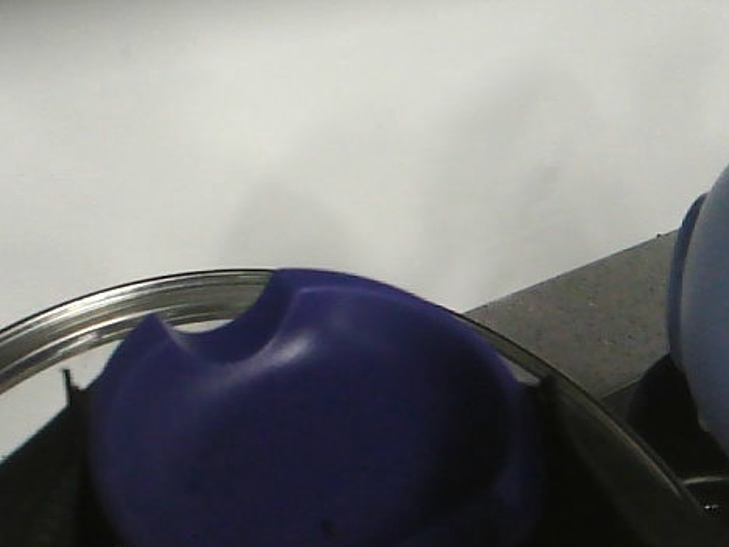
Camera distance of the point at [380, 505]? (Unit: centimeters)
10.7 centimeters from the camera.
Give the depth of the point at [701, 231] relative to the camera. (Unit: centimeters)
Its depth is about 23.9 centimeters.
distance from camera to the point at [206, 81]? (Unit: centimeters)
Maybe 33.4 centimeters.
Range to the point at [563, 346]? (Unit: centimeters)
51.0 centimeters or so.
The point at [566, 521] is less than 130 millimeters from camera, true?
Yes
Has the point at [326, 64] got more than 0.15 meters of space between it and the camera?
Yes
